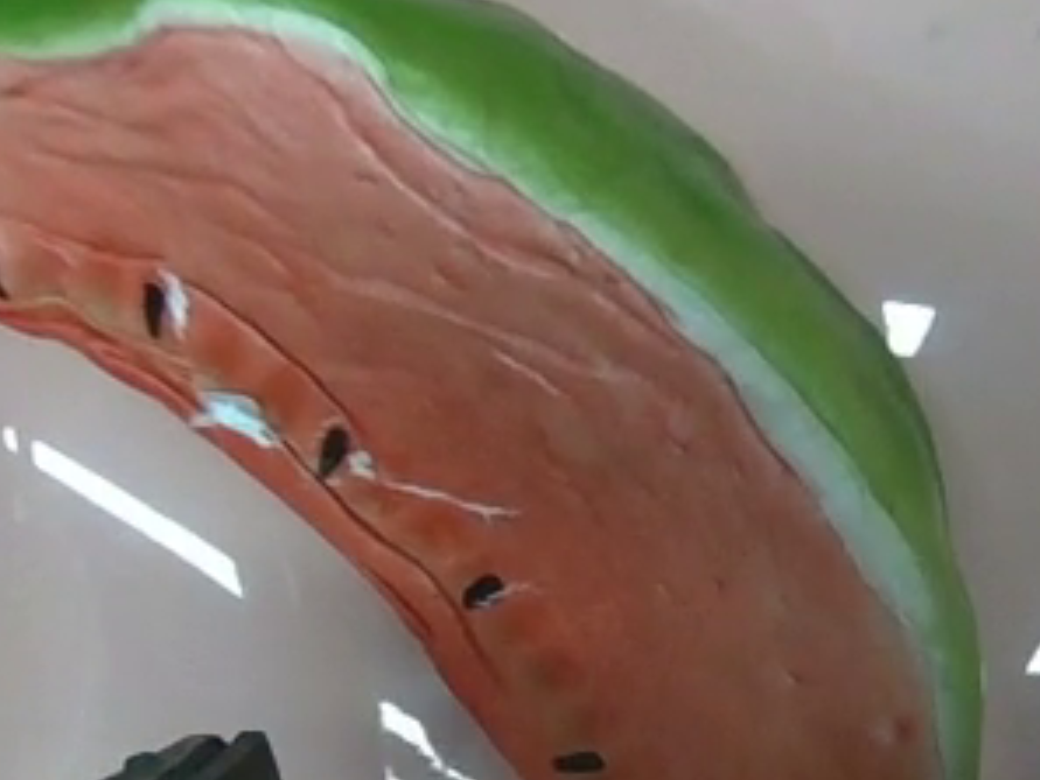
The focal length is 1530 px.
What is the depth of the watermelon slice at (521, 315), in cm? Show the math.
Actual span ≈ 5.1 cm
Edges: (329, 541), (683, 126)
Span in the image = √((683 - 329)² + (541 - 126)²) = 545 px
Distance from the camera = focal length × actual span / span in the image = 1530 × 5.1 / 545 = 14.3 cm
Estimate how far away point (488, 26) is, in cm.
13.4
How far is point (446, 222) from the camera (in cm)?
13.1
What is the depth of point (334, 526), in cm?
14.1
